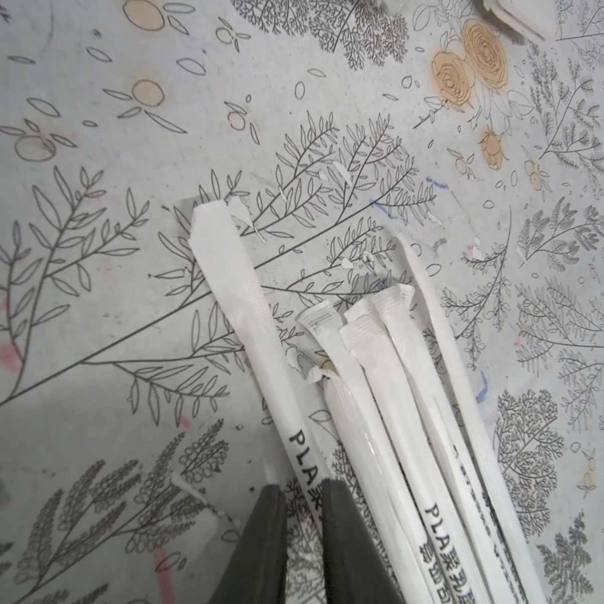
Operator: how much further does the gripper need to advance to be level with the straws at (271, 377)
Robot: Approx. 1.8 centimeters.
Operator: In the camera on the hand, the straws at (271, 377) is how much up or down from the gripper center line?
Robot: Roughly 2.5 centimeters up.
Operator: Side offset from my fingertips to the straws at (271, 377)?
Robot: About 0.8 centimeters left.
